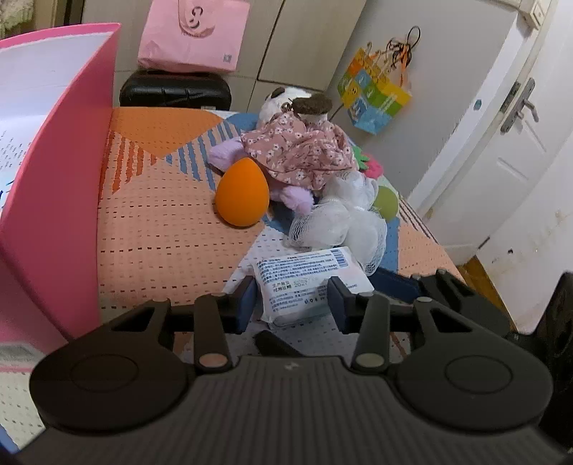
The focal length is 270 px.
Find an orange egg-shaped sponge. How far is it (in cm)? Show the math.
Position in the image: (241, 193)
Endpoints: (221, 217), (264, 174)
Apparent size = √((264 − 221)² + (217 − 174)²) = 61 px
Real size ≈ 4.4 cm
Depth = focal length × real size ÷ apparent size = 270 × 4.4 ÷ 61 = 19.5 cm
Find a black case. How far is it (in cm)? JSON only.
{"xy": [176, 91], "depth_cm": 65.8}
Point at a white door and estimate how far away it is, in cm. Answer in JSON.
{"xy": [501, 142], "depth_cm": 65.0}
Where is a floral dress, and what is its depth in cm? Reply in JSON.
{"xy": [297, 150], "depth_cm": 18.8}
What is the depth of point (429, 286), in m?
0.18
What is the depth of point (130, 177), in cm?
19.6
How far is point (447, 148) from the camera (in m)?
0.65
